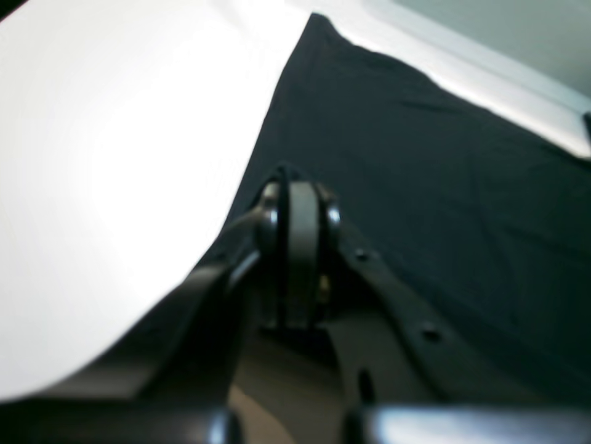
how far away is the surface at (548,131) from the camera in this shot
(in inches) 18.8 in
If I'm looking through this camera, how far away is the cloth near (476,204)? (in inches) 14.8 in
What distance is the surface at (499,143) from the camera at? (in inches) 17.1 in
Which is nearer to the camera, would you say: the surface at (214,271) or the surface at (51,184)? the surface at (214,271)
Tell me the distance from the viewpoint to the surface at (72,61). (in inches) 12.6 in
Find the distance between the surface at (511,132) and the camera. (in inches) 17.7 in
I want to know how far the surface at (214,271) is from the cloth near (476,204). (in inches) 14.6 in
